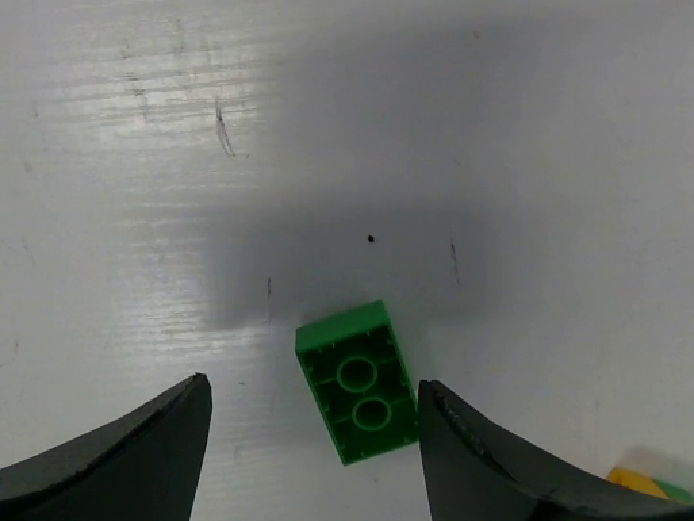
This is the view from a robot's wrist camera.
the green brick at pixel (349, 355) size along longest axis: 49 millimeters
the green brick at pixel (349, 355) observed depth: 170 millimeters
the green brick at pixel (349, 355) width estimate: 31 millimeters
